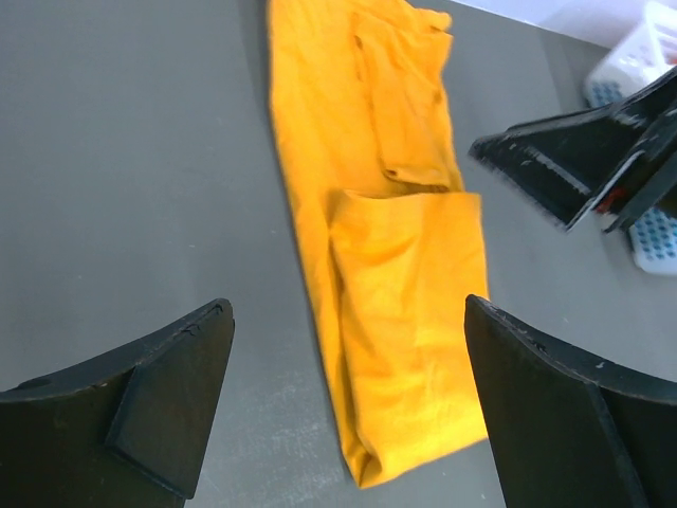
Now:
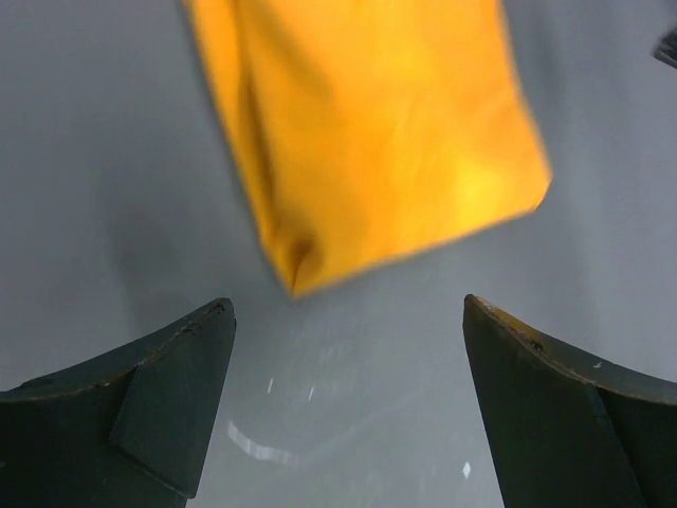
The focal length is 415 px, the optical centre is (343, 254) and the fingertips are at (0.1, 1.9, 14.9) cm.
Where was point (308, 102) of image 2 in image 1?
[376, 372]
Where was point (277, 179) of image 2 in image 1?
[357, 418]
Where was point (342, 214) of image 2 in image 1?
[394, 438]
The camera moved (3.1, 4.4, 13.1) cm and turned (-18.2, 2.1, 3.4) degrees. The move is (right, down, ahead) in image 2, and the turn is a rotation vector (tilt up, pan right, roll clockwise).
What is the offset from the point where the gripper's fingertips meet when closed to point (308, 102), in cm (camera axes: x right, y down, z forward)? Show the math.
In image 1: (376, 372)
Lens distortion: small
Without the rotation = (376, 372) rotated by (18.2, -2.1, -3.4) degrees = (363, 235)
Parallax in y = 235 - 102 = 133 px
Pixels from centre = 235 - 254 = -19 px
Depth = (focal length * move down - pixels from centre * move ahead) / parallax = (415 * 4.4 - (-19) * 13.1) / 133 = (1826 - (-248.9)) / 133 = 2074.9 / 133 = 15.6 cm
Right of the camera = (x - centre x) * depth / focal length = (308 - 343) * 15.6 / 415 = -1.3 cm
Down from the camera = (y - centre y) * depth / focal length = (102 - 254) * 15.6 / 415 = -5.7 cm
From the fingertips = (right, down, depth) - fingertips = (-1.3, -5.7, 15.6) - (0.1, 1.9, 14.9) = (-1.4, -7.6, 0.7) cm
Between the fingers? no
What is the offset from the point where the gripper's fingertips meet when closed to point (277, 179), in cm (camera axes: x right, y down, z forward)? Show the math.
In image 1: (357, 418)
Lens distortion: small
Without the rotation = (357, 418) rotated by (18.2, -2.1, -3.4) degrees = (347, 278)
Parallax in y = 278 - 179 = 99 px
Pixels from centre = 278 - 254 = 24 px
Depth = (focal length * move down - pixels from centre * move ahead) / parallax = (415 * 4.4 - 24 * 13.1) / 99 = (1826 - 314.4) / 99 = 1511.6 / 99 = 15.3 cm
Right of the camera = (x - centre x) * depth / focal length = (277 - 343) * 15.3 / 415 = -2.4 cm
Down from the camera = (y - centre y) * depth / focal length = (179 - 254) * 15.3 / 415 = -2.8 cm
From the fingertips = (right, down, depth) - fingertips = (-2.4, -2.8, 15.3) - (0.1, 1.9, 14.9) = (-2.5, -4.7, 0.4) cm
Between the fingers? no
